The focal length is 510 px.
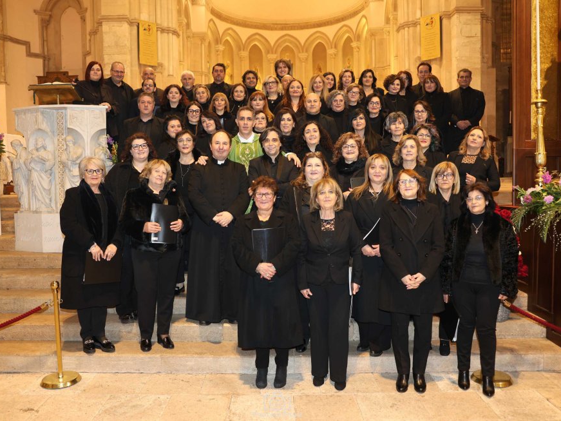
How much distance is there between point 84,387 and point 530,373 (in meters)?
3.88

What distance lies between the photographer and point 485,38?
11768mm

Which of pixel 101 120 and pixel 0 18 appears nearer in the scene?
pixel 101 120

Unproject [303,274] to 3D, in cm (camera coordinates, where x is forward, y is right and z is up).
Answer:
(417, 19, -53)

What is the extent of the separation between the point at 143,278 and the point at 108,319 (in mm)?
937

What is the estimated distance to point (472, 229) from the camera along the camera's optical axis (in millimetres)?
4159

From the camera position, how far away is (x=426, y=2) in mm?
11844

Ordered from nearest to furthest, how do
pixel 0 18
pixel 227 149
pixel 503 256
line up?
pixel 503 256 → pixel 227 149 → pixel 0 18

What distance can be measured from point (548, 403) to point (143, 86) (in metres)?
6.15

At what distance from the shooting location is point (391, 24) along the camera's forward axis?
14757 mm

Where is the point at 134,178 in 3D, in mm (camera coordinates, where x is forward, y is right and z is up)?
(4904, -1400, 303)

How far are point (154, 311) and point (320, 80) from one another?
12.5ft

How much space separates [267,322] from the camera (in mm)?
4140

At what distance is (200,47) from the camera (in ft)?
58.9

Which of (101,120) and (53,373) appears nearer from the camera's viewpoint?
(53,373)

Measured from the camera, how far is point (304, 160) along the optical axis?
459cm

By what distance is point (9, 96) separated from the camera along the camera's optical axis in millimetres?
15801

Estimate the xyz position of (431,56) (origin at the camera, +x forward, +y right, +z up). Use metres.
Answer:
(11.63, 3.44, 3.50)

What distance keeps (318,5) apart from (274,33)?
215 cm

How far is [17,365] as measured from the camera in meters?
4.68

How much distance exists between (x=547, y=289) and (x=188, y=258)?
3.63 metres

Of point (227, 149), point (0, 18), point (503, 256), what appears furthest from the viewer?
point (0, 18)

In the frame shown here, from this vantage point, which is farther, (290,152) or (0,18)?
(0,18)
